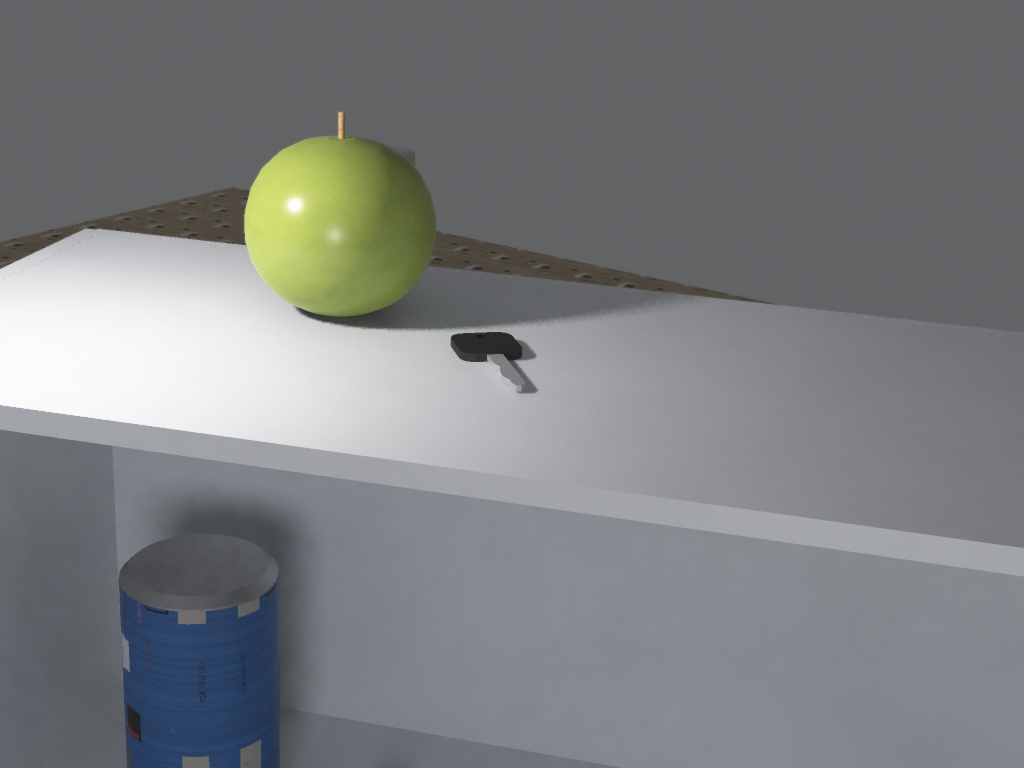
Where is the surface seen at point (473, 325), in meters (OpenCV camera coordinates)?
(-0.015, -0.023, 0.614)

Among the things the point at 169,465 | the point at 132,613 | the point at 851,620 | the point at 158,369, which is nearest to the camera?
the point at 158,369

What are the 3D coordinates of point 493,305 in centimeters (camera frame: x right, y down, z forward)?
(-0.8, -3.2, 64.0)

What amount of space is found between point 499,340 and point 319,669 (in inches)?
10.08

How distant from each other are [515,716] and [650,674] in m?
0.072

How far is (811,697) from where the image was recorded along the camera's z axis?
71.0cm

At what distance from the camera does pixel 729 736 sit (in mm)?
727

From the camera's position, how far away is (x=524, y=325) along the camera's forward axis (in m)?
0.617

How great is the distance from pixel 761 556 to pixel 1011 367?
15.1cm

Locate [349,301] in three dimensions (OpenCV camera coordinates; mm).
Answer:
(-62, -31, 594)

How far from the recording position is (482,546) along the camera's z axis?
726 millimetres

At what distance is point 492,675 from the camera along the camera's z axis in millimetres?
747

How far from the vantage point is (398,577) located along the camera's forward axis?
742mm

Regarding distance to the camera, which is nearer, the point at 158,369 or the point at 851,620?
the point at 158,369

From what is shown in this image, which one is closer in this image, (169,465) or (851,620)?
(851,620)

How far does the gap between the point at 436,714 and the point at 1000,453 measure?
0.346 metres

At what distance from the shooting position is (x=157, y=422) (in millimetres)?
504

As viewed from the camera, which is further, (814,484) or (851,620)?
(851,620)

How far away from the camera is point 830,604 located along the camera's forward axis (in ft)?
2.274

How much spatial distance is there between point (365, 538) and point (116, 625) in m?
0.145

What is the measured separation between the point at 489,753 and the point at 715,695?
0.114m

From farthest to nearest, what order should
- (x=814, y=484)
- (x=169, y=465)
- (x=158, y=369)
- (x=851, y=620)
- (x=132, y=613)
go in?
1. (x=169, y=465)
2. (x=851, y=620)
3. (x=132, y=613)
4. (x=158, y=369)
5. (x=814, y=484)

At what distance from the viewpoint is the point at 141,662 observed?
64.5 centimetres
